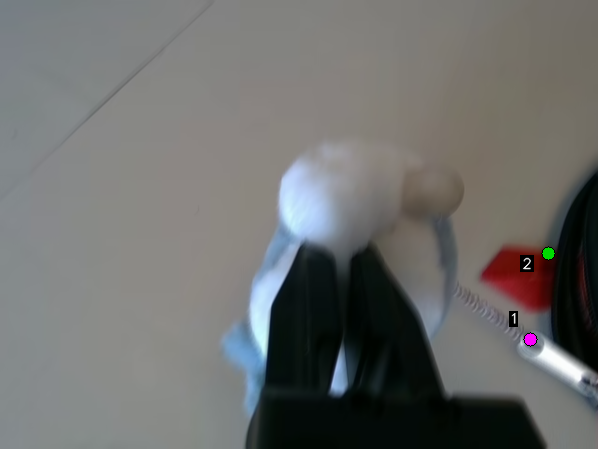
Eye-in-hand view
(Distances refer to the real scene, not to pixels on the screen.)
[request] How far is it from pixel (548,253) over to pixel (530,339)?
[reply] approximately 4.0 cm
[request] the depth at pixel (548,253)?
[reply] approximately 16.8 cm
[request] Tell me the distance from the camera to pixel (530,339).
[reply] approximately 15.9 cm
